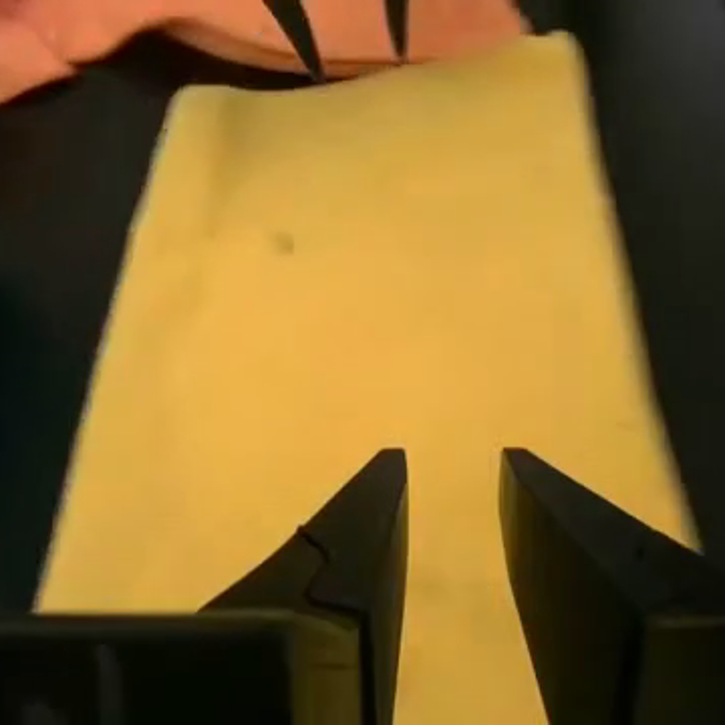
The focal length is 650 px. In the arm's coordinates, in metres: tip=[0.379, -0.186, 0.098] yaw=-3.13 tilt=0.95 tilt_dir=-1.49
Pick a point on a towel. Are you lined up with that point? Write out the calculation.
Towel: pixel (369, 280)
Spot straight below the gripper: (466, 628)
Offset right in the image ≈ -0.030 m
Offset up in the image ≈ 0.136 m
Image right, in the arm's axes = (cos(yaw), sin(yaw)) = (cos(-3.13), sin(-3.13)) = (-1.000, -0.012)
Image up, in the arm's axes = (-sin(yaw), cos(yaw)) = (0.012, -1.000)
Move = offset right * image right + offset up * image up = -0.030 * (-1.000, -0.012) + 0.136 * (0.012, -1.000) = (0.032, -0.136) m
New position = tip + move = (0.379, -0.186) + (0.032, -0.136) = (0.411, -0.322) m
Distance to move = sqrt(0.032^2 + (-0.136)^2) = 0.140 m
Lined up (within 0.02 m)? 0.140 >= 0.02, so no
